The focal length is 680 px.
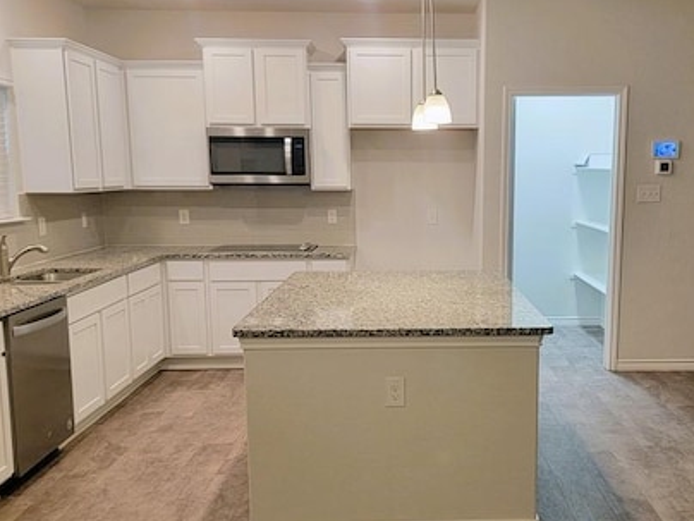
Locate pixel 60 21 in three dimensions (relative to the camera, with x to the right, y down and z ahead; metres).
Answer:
(-1.98, -1.67, 5.15)

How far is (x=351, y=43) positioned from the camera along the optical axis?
5.06 metres

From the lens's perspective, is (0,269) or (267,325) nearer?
(267,325)

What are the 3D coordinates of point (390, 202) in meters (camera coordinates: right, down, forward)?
(0.36, -0.47, 5.57)

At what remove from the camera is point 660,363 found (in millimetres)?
4848

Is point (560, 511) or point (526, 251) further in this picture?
point (526, 251)

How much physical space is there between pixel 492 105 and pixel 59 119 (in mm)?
2829

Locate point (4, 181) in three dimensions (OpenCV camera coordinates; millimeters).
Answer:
(-2080, -478, 4498)

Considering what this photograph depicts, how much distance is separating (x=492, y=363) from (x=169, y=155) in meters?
3.52

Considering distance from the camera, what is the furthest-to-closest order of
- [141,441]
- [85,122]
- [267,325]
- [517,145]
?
[517,145], [85,122], [141,441], [267,325]

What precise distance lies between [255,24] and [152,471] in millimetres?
3493

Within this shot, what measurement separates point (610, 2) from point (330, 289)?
2953 millimetres

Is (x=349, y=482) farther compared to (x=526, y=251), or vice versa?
(x=526, y=251)

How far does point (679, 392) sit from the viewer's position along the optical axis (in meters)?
4.37

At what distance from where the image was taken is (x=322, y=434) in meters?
2.73

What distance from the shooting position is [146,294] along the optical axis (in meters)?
4.88

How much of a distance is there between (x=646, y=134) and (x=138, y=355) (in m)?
3.82

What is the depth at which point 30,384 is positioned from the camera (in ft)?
11.3

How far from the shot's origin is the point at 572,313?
21.4 ft

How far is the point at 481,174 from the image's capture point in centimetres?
485

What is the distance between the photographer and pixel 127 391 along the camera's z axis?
472 centimetres

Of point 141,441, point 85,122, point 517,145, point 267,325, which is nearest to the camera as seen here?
point 267,325

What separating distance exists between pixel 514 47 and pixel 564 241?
7.92 feet
